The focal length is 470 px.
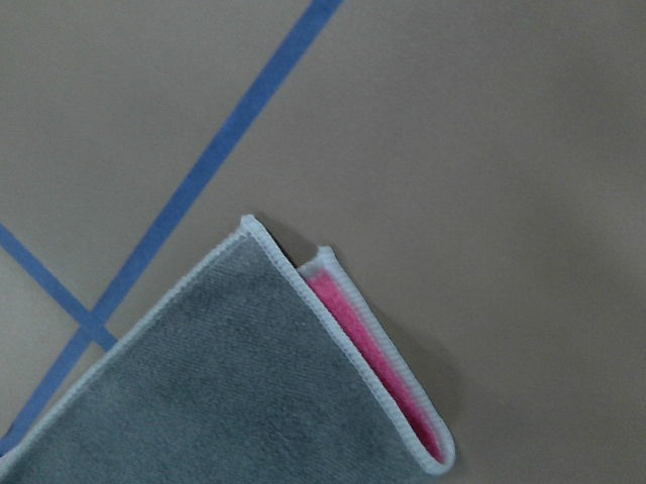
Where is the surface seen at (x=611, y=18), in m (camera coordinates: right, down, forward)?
(0.096, -0.074, 0.155)

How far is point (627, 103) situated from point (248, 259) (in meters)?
0.151

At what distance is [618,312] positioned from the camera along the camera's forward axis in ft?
0.554

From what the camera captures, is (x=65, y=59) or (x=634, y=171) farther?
(x=65, y=59)

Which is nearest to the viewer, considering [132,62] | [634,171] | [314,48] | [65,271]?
[634,171]

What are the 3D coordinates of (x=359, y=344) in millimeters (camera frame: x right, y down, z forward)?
(15, 44, 196)

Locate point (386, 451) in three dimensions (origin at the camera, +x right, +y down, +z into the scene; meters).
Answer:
(0.026, 0.089, 0.196)

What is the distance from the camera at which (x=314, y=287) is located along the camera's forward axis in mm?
198

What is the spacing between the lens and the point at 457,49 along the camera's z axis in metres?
0.169

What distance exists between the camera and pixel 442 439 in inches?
7.58

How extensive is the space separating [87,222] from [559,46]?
0.216m

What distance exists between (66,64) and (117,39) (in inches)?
1.21

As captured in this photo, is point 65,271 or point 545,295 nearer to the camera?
point 545,295

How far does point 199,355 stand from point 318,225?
0.273 feet

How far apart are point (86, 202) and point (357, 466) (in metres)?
0.176

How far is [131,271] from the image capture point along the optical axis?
0.735 feet

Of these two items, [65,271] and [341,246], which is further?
[65,271]

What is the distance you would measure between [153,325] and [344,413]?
98 millimetres

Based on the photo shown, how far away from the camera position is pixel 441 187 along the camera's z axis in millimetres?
178

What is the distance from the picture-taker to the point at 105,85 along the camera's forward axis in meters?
0.212

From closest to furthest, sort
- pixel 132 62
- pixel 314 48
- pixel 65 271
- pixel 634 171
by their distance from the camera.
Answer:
pixel 634 171 → pixel 314 48 → pixel 132 62 → pixel 65 271

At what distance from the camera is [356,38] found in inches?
7.01

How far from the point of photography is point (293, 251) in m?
0.200
